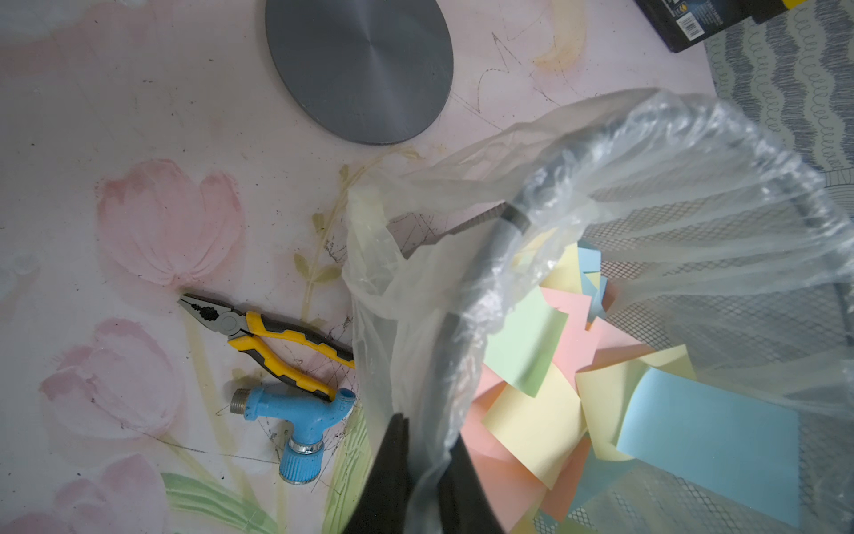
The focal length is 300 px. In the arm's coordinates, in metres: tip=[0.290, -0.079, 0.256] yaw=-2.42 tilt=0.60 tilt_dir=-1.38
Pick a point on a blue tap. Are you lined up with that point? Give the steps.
Blue tap: at (296, 417)
Where the gripper would land if lowered vertically: (354, 326)
Offset right in the picture ≈ -0.051 m
Offset up in the picture ≈ -0.080 m
Picture right, in the arm's axes = (cos(yaw), sin(yaw)) = (cos(-2.42), sin(-2.42)) = (-0.751, -0.661)
Picture up, in the arm's axes = (-sin(yaw), cos(yaw)) = (0.661, -0.751)
Move = offset right × picture right + offset up × picture up = -0.051 × (-0.751, -0.661) + (-0.080) × (0.661, -0.751) = (-0.015, 0.094) m
New position = tip + move = (0.290, -0.079) + (-0.015, 0.094) = (0.275, 0.015) m
Distance to move = √((-0.015)² + 0.094²) = 0.095 m
Lined up (within 0.02 m)? 0.095 ≥ 0.02, so no
